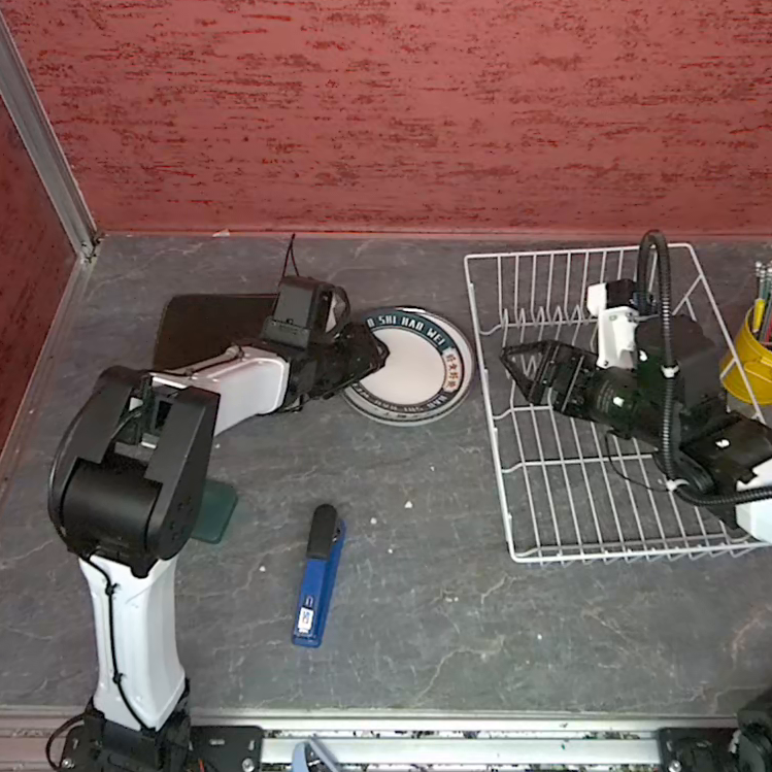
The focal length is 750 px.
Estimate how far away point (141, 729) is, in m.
0.636
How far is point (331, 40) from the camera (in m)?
1.003
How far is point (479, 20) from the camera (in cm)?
97.7
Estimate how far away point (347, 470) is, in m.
0.974
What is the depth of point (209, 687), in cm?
80.3
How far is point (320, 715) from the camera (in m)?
0.800
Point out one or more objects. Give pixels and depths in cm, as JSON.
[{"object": "yellow pen cup", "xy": [764, 375], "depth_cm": 98.7}, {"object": "blue black stapler", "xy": [328, 530], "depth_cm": 87.2}]
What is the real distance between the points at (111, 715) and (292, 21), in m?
0.808
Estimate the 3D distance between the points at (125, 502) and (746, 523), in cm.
47.3
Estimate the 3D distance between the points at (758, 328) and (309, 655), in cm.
70.1
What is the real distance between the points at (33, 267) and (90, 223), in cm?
15.6
